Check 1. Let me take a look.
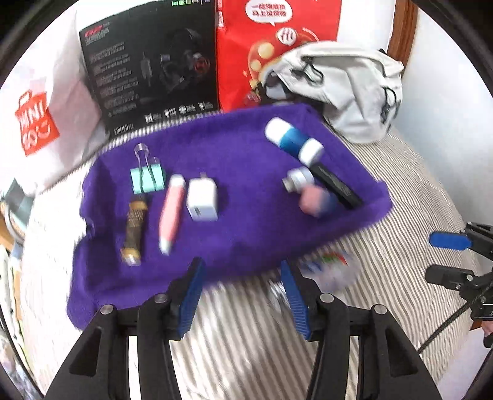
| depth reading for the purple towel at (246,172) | 9.0 inches |
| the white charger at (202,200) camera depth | 6.8 inches |
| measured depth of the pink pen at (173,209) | 7.3 inches |
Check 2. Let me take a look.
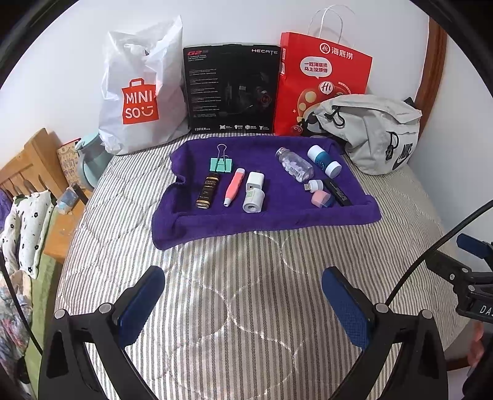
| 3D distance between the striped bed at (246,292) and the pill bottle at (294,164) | 9.4 inches |
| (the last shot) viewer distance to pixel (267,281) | 9.4 inches |
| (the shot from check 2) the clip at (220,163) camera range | 13.9 inches |
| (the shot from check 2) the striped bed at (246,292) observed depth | 9.1 inches |
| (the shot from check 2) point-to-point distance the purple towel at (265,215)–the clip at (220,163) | 6.0 inches |
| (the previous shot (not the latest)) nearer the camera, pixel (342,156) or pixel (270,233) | pixel (270,233) |
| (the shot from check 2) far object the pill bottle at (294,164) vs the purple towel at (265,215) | the pill bottle |
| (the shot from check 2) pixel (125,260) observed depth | 9.8 inches |
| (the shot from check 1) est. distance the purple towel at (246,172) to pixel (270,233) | 3.4 inches |
